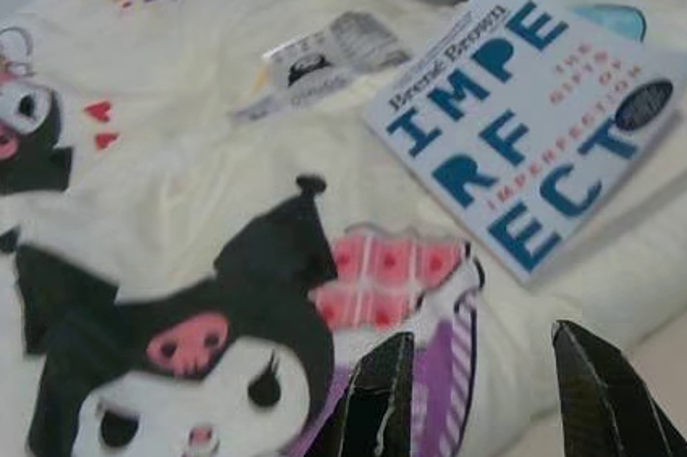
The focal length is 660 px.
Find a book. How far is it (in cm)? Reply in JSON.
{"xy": [532, 126], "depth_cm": 38.3}
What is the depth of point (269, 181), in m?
0.395
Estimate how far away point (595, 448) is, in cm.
8.6
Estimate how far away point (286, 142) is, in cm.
41.9
